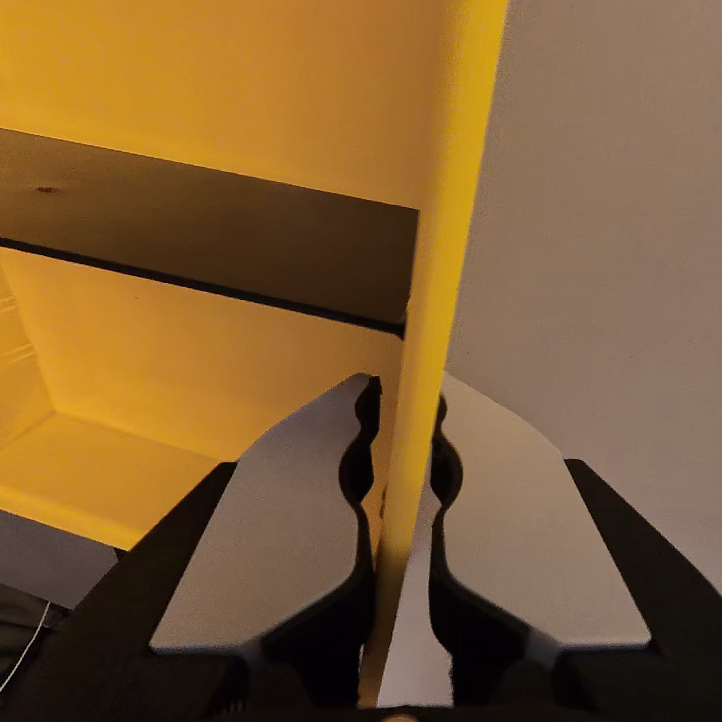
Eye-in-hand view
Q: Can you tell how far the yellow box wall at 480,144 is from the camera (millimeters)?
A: 61 mm
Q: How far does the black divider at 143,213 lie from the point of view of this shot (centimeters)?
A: 12.7 cm
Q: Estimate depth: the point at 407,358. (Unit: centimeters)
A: 7.8 cm
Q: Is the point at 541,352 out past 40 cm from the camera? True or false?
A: false
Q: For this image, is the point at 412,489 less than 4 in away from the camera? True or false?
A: true
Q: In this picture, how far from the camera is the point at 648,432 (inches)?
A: 6.2 in
